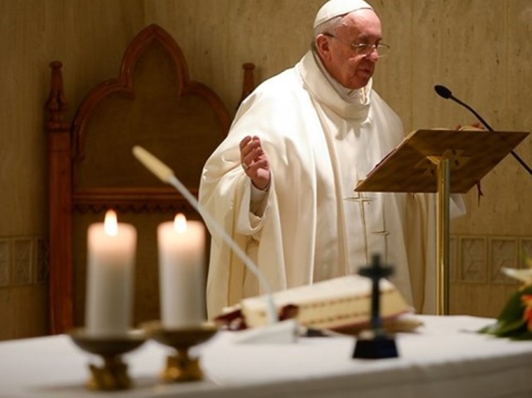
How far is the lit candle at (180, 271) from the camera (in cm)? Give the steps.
Edges: (180, 214), (180, 327)
Physical span ≈ 22.0 cm
Span in pixels = 327 − 214 = 113 px
Focal length ≈ 2740 px
Distance from the camera = focal length × physical span / span in pixels = 2740 × 22.0 / 113 = 533.5 cm
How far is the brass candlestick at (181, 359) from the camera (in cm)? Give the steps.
Edges: (141, 328), (217, 328)
Physical span ≈ 15.0 cm
Span in pixels = 217 − 141 = 76 px
Distance from the camera = focal length × physical span / span in pixels = 2740 × 15.0 / 76 = 540.8 cm
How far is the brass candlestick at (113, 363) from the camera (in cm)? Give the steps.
Edges: (70, 337), (147, 337)
Physical span ≈ 14.7 cm
Span in pixels = 147 − 70 = 77 px
Distance from the camera = focal length × physical span / span in pixels = 2740 × 14.7 / 77 = 523.1 cm
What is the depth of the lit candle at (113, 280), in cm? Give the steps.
Edges: (113, 210), (109, 335)
Physical span ≈ 23.6 cm
Span in pixels = √((113 − 109)² + (335 − 210)²) = 125 px
Distance from the camera = focal length × physical span / span in pixels = 2740 × 23.6 / 125 = 517.3 cm
